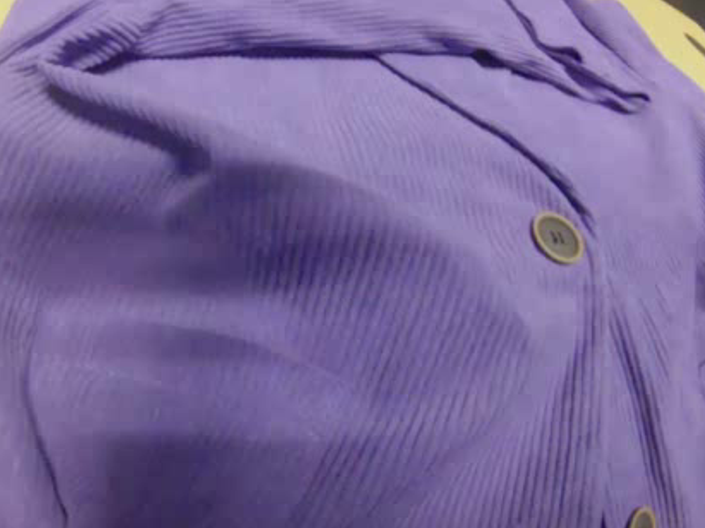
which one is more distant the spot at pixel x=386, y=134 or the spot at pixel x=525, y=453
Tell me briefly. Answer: I think the spot at pixel x=386, y=134.
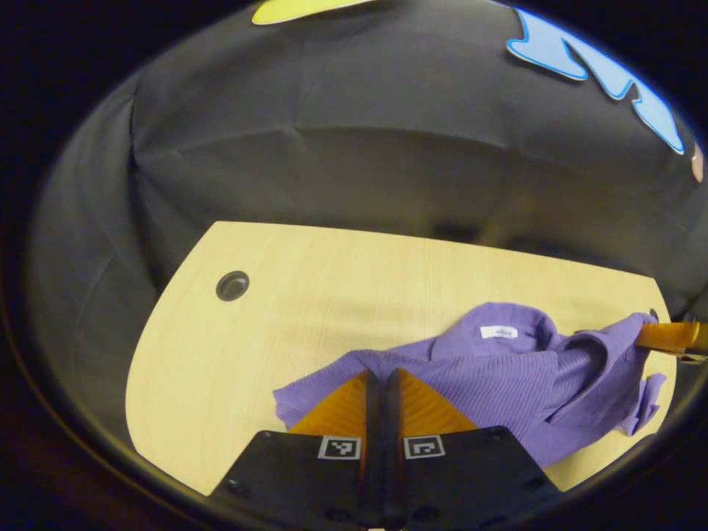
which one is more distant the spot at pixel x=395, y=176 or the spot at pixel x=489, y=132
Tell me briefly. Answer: I think the spot at pixel x=395, y=176.
